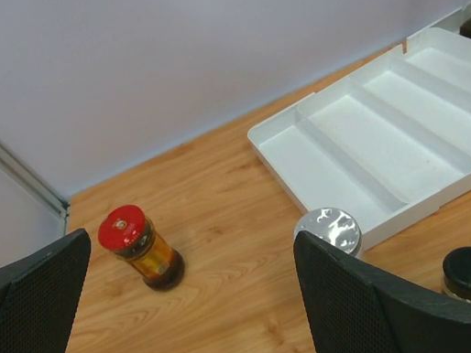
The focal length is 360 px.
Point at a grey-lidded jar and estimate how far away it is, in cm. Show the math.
Pixel: (332, 224)
Edges: (302, 218), (361, 237)
Span in pixels = sqrt((361 - 302)**2 + (237 - 218)**2) = 62 px
Actual span ~ 5.3 cm
Depth = focal length * actual span / span in pixels = 360 * 5.3 / 62 = 30.8 cm
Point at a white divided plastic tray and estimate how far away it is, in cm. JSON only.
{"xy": [381, 146], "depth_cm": 52.0}
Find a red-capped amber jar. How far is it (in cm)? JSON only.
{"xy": [128, 233], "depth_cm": 43.6}
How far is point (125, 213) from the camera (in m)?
0.458
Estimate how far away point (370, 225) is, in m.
0.454
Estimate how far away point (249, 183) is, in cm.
58.9
